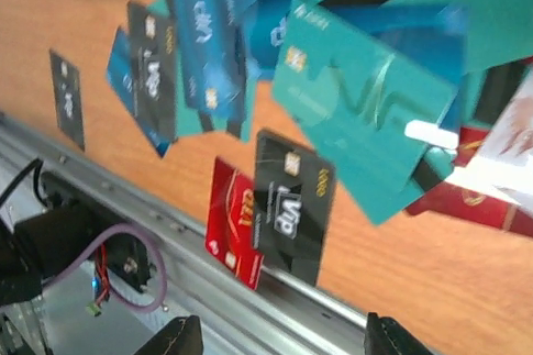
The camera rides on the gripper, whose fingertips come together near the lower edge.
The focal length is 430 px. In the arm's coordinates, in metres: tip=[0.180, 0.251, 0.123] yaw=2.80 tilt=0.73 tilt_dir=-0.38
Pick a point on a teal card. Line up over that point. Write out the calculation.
Teal card: at (355, 95)
Spot straight below the gripper: (472, 184)
Offset right in the image ≈ -0.055 m
Offset up in the image ≈ 0.028 m
Image right, in the arm's axes = (cos(yaw), sin(yaw)) = (cos(2.80), sin(2.80)) = (-0.942, 0.335)
Image up, in the arm's axes = (-sin(yaw), cos(yaw)) = (-0.335, -0.942)
Move = offset right × image right + offset up × image up = -0.055 × (-0.942, 0.335) + 0.028 × (-0.335, -0.942) = (0.042, -0.045) m
Goal = tip + move = (0.180, 0.251) + (0.042, -0.045) = (0.222, 0.206) m
Distance to move = √(0.042² + (-0.045)²) = 0.062 m
Lined up to begin with (within 0.02 m)? 0.062 ≥ 0.02, so no
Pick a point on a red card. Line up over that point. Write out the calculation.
Red card: at (229, 232)
Spot straight below the gripper: (472, 184)
Offset right in the image ≈ -0.152 m
Offset up in the image ≈ -0.082 m
Image right, in the arm's axes = (cos(yaw), sin(yaw)) = (cos(2.80), sin(2.80)) = (-0.942, 0.335)
Image up, in the arm's axes = (-sin(yaw), cos(yaw)) = (-0.335, -0.942)
Move = offset right × image right + offset up × image up = -0.152 × (-0.942, 0.335) + (-0.082) × (-0.335, -0.942) = (0.171, 0.026) m
Goal = tip + move = (0.180, 0.251) + (0.171, 0.026) = (0.351, 0.277) m
Distance to move = √(0.171² + 0.026²) = 0.173 m
Lined up to begin with (within 0.02 m)? 0.173 ≥ 0.02, so no
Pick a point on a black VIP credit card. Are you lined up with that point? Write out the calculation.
Black VIP credit card: at (295, 180)
Spot straight below the gripper: (472, 184)
Offset right in the image ≈ -0.093 m
Offset up in the image ≈ -0.026 m
Image right, in the arm's axes = (cos(yaw), sin(yaw)) = (cos(2.80), sin(2.80)) = (-0.942, 0.335)
Image up, in the arm's axes = (-sin(yaw), cos(yaw)) = (-0.335, -0.942)
Move = offset right × image right + offset up × image up = -0.093 × (-0.942, 0.335) + (-0.026) × (-0.335, -0.942) = (0.096, -0.007) m
Goal = tip + move = (0.180, 0.251) + (0.096, -0.007) = (0.276, 0.244) m
Distance to move = √(0.096² + (-0.007)²) = 0.096 m
Lined up (within 0.02 m)? 0.096 ≥ 0.02, so no
